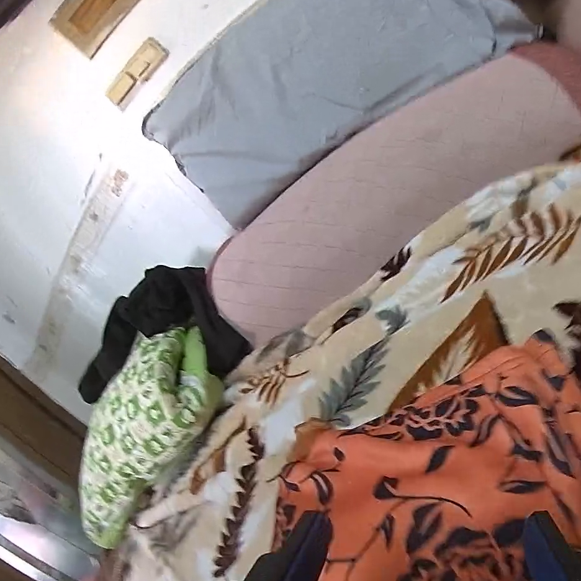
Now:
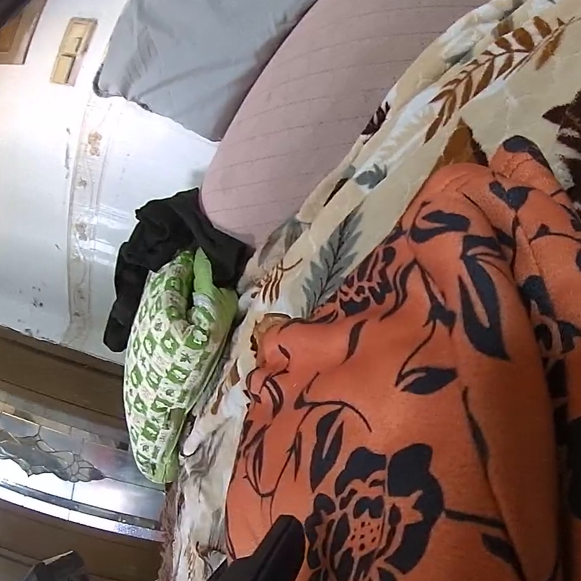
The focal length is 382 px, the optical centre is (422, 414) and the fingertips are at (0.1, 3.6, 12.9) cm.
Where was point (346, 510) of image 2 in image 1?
[450, 566]
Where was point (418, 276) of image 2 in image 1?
[501, 425]
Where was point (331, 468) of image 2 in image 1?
[430, 541]
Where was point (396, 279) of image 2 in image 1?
[484, 424]
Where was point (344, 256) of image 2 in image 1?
[366, 381]
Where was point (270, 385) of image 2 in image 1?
[319, 478]
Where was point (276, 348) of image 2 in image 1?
[329, 449]
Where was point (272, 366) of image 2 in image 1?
[316, 463]
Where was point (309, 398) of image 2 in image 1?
[399, 492]
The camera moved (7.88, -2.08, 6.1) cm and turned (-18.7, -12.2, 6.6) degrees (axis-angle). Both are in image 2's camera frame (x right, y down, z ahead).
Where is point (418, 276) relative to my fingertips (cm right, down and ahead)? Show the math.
Match in image 1: (501, 425)
Lens distortion: small
With the camera's turn undone = (501, 425) rotated by (18.7, 12.2, -6.6) degrees = (591, 277)
Disparity in x = 591 - 418 = 173 px
Pixels from centre = 591 - 422 = 169 px
Depth = (focal length * move right - pixels from centre * move ahead) / disparity = (382 * 7.88 - 169 * 6.1) / 173 = (3010.16 - 1030.9) / 173 = 1979.26 / 173 = 11.4 cm
Right of the camera ≈ -0.1 cm
Down from the camera ≈ -4.3 cm
From the fingertips = (right, down, depth) - fingertips = (-0.1, -4.3, 11.4) - (0.1, 3.6, 12.9) = (-0.2, -7.9, -1.5) cm
If I closed now, would that point be between the fingertips? no
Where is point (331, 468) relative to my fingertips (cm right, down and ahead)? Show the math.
Match in image 1: (430, 541)
Lens distortion: small
With the camera's turn undone = (430, 541) rotated by (18.7, 12.2, -6.6) degrees = (518, 407)
Disparity in x = 518 - 331 = 187 px
Pixels from centre = 518 - 422 = 96 px
Depth = (focal length * move right - pixels from centre * move ahead) / disparity = (382 * 7.88 - 96 * 6.1) / 187 = (3010.16 - 585.6) / 187 = 2424.56 / 187 = 13.0 cm
Right of the camera = (x - centre x) * depth / focal length = (331 - 422) * 13.0 / 382 = -3.1 cm
Down from the camera = (y - centre y) * depth / focal length = (468 - 414) * 13.0 / 382 = 1.8 cm
From the fingertips = (right, down, depth) - fingertips = (-3.1, 1.8, 13.0) - (0.1, 3.6, 12.9) = (-3.2, -1.8, 0.1) cm
If I closed now, would that point be between the fingertips? maybe
